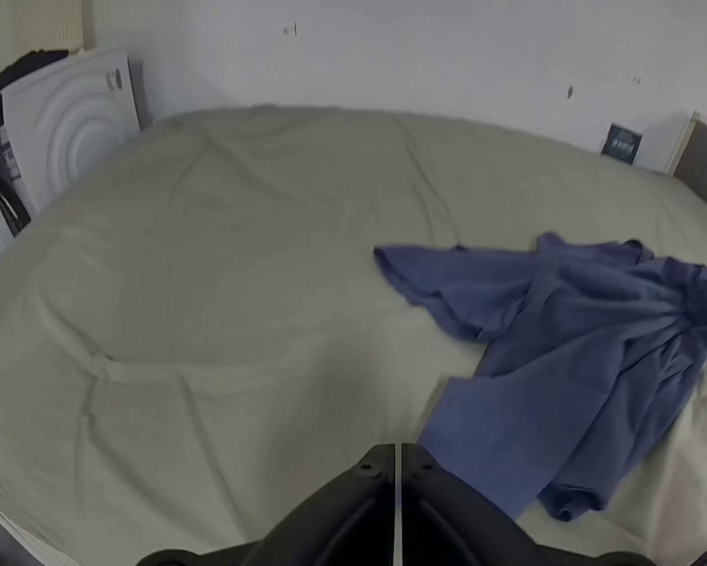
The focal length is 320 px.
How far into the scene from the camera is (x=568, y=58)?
764 mm

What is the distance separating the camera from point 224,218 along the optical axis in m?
0.42

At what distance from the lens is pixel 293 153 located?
58.9 cm

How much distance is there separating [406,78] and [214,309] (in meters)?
0.99

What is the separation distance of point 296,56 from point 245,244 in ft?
2.94

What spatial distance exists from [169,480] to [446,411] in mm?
211

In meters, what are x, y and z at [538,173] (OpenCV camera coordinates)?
(0.384, -0.242, 0.585)

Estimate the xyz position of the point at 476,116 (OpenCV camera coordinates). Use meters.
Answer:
(0.404, -0.591, 0.971)

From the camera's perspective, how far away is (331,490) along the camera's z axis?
0.08 metres

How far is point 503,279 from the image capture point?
0.30 metres

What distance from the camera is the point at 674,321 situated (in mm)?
269

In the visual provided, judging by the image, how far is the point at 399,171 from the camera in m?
0.53

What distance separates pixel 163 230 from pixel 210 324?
0.687 ft

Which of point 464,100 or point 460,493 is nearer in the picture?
point 460,493

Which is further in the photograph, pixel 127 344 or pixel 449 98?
pixel 449 98

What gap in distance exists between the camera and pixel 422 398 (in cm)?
23.4

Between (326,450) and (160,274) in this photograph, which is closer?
(326,450)
